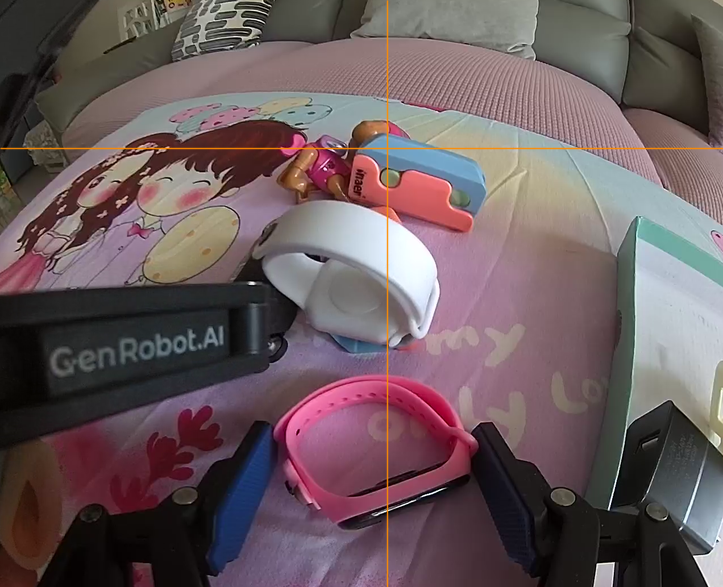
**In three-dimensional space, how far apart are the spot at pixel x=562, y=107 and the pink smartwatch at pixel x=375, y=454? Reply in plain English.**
Estimated: 19 in.

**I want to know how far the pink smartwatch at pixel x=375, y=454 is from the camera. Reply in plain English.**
Depth: 5 in.

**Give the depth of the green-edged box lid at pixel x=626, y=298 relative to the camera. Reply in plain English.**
About 5 in.

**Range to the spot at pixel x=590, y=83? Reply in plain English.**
The depth is 23 in.

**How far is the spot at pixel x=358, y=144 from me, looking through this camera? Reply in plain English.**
7 in, roughly.

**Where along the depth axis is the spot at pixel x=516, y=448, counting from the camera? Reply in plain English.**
I'd say 4 in.

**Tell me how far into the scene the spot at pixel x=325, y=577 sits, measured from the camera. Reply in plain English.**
About 3 in from the camera.

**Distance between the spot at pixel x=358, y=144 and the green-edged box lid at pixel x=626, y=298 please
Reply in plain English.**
I get 6 in.

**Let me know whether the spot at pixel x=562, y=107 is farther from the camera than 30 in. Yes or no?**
no

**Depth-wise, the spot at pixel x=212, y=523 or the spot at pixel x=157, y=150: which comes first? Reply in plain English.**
I'd say the spot at pixel x=212, y=523.

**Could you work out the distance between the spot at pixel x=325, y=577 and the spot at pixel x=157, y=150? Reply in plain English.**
I'd say 15 in.

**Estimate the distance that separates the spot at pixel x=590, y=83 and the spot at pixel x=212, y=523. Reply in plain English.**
My estimate is 38 in.

